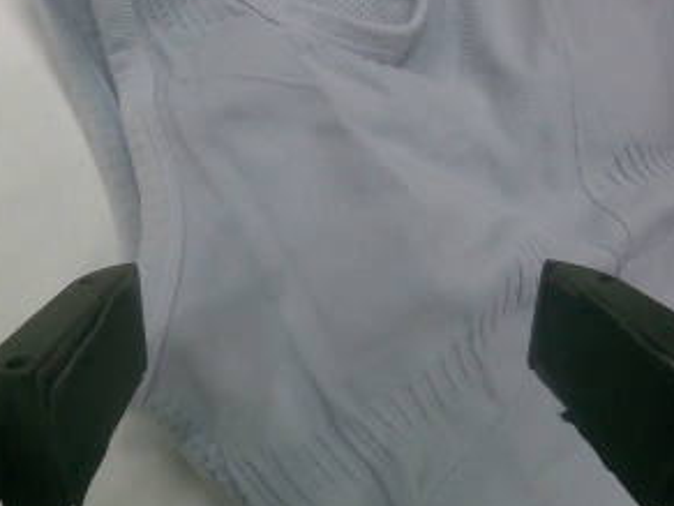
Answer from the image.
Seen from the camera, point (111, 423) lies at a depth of 7.9 cm.
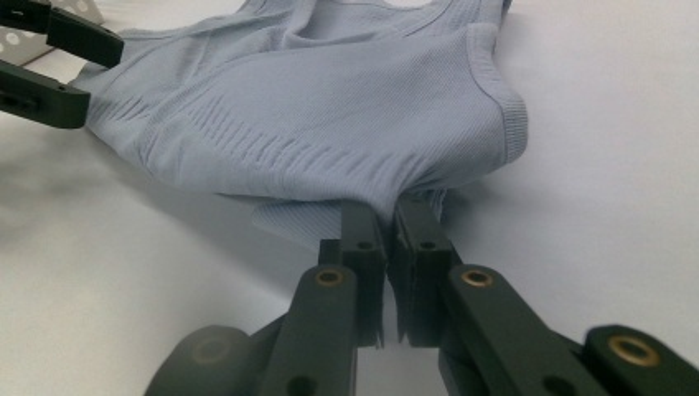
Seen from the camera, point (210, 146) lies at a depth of 14.7 cm.
